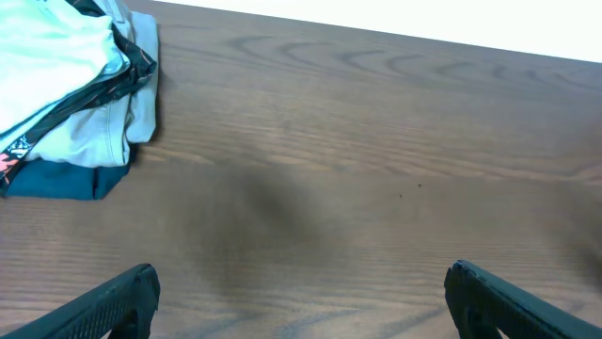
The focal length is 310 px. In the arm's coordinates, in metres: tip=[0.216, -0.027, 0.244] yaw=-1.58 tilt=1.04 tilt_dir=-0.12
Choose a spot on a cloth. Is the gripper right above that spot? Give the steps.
Cloth: at (105, 90)
Going straight down, the gripper lands: below the image
Error right in the image ≈ -0.192 m
Error up in the image ≈ 0.234 m
Image right, in the arm's axes = (cos(yaw), sin(yaw)) = (cos(-1.58), sin(-1.58)) = (-0.009, -1.000)
Image up, in the arm's axes = (-sin(yaw), cos(yaw)) = (1.000, -0.009)
Move = error right × image right + error up × image up = -0.192 × (-0.009, -1.000) + 0.234 × (1.000, -0.009) = (0.236, 0.190) m
Target = tip + move = (0.216, -0.027) + (0.236, 0.190) = (0.452, 0.163) m
Length of the move = √(0.236² + 0.190²) = 0.303 m
Lined up (within 0.02 m)? 0.303 ≥ 0.02, so no
